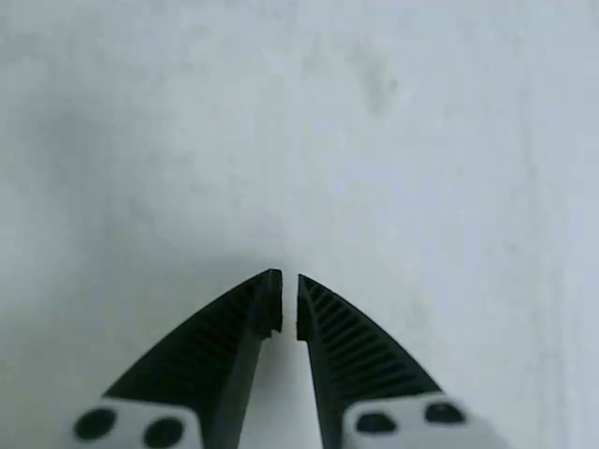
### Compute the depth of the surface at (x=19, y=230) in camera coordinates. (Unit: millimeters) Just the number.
142

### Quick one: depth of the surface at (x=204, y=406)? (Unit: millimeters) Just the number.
80

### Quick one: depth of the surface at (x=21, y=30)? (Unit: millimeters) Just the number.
151

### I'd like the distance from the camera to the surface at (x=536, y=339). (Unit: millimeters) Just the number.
133

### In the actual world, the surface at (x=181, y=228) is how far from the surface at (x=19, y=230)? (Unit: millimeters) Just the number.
55

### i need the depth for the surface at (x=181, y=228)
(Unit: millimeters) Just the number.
141

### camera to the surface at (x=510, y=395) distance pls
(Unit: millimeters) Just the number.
131

